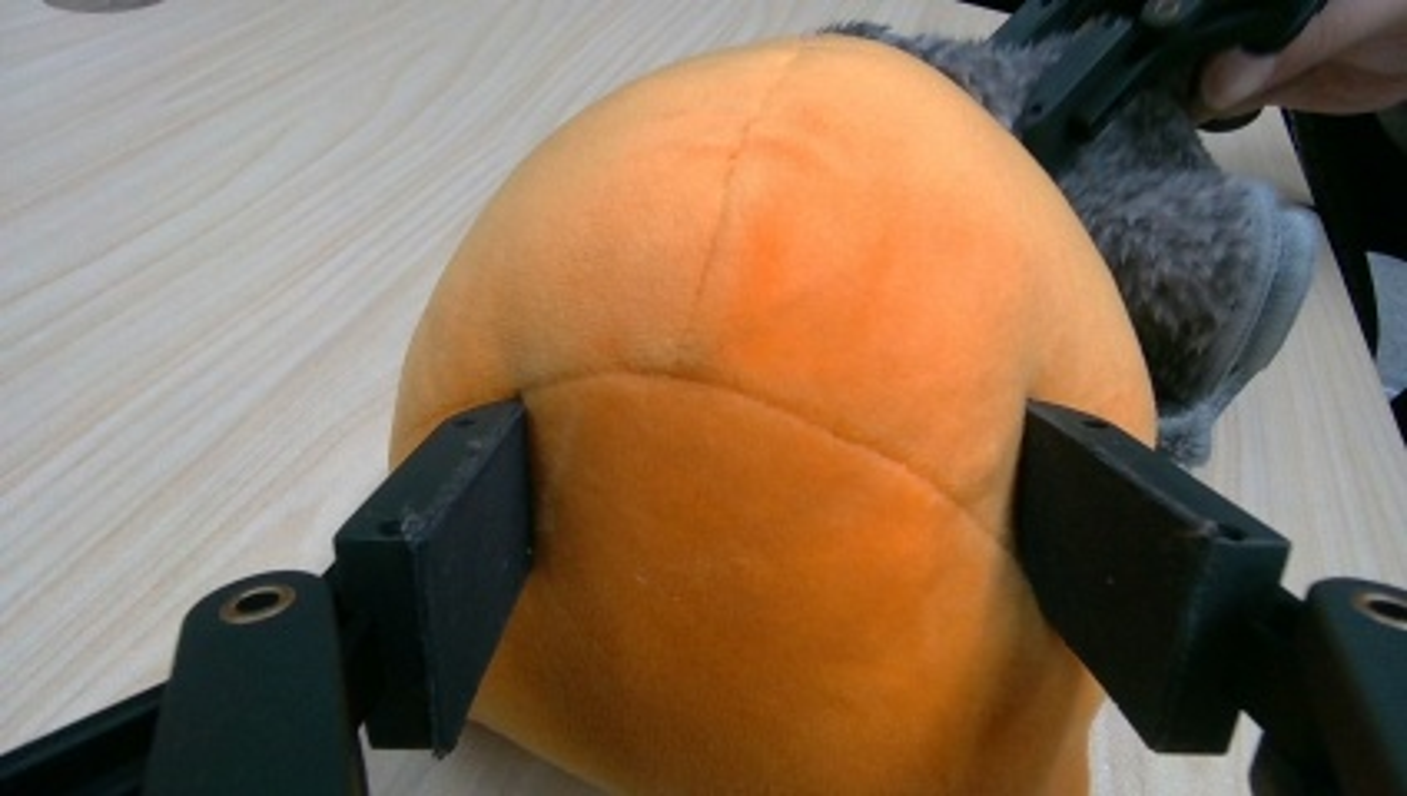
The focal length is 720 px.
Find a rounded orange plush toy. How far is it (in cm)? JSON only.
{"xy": [774, 286], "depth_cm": 7.7}
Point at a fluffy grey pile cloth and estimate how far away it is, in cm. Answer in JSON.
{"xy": [1202, 240], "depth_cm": 15.4}
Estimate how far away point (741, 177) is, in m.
0.081
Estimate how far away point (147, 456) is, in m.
0.165
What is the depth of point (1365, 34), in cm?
18.3
